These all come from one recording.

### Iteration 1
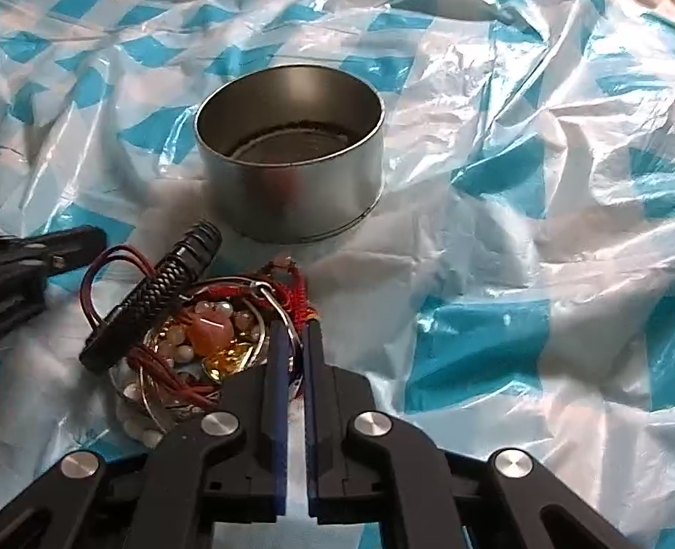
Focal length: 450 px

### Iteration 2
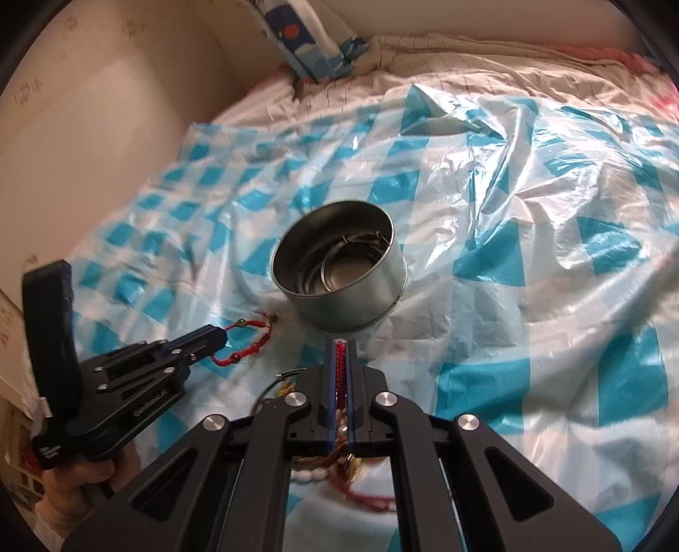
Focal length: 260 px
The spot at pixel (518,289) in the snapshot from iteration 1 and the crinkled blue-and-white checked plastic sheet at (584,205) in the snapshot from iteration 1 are 6cm apart.
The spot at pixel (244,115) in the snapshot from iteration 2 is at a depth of 60cm.
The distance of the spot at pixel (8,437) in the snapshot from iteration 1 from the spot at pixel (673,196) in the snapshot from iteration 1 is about 34cm.
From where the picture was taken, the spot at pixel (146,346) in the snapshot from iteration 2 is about 16cm away.
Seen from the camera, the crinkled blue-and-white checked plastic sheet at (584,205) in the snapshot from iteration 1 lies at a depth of 20cm.
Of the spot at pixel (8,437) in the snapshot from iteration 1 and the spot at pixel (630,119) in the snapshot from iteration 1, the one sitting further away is the spot at pixel (630,119) in the snapshot from iteration 1.
